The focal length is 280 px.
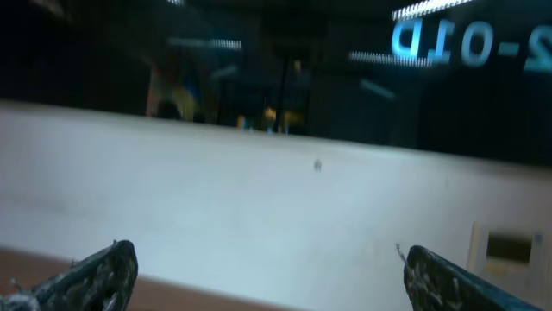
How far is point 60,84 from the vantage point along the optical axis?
2.648 feet

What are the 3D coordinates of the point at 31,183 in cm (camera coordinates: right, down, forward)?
(-64.4, 7.7, 73.7)

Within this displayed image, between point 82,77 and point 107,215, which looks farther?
point 82,77

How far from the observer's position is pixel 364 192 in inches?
24.55

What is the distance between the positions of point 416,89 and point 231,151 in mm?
452

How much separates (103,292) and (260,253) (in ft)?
1.983

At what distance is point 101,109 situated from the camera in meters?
0.783

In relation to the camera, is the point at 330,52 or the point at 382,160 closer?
the point at 382,160

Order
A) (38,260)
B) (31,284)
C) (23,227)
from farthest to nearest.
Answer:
(23,227) > (38,260) > (31,284)

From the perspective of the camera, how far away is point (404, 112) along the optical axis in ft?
2.113

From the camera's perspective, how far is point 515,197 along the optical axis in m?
0.578

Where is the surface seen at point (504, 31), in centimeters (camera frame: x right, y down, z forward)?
(50.4, -26.9, 60.6)

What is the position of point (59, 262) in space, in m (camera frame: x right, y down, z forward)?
(-0.534, 0.267, 0.690)

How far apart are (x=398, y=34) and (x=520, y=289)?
0.593 metres

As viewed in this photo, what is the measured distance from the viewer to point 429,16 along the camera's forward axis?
63.1 cm

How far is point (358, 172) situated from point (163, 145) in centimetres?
47.0

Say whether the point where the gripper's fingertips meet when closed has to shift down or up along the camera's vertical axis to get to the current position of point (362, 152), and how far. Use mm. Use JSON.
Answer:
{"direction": "up", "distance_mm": 40}

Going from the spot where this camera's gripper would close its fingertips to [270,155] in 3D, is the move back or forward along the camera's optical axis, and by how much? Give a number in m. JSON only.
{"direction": "forward", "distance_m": 0.560}

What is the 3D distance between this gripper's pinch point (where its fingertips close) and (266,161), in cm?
56.1

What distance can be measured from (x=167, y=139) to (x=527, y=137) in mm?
814

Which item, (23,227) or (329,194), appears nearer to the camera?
(329,194)

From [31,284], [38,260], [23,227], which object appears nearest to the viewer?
[31,284]

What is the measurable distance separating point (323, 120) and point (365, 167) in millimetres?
148

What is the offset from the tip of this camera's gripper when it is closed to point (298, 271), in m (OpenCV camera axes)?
(0.058, 0.232, 0.543)

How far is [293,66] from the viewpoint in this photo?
69.4 centimetres

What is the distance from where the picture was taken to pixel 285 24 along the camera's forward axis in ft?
2.291

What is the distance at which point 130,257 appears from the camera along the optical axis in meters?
0.092
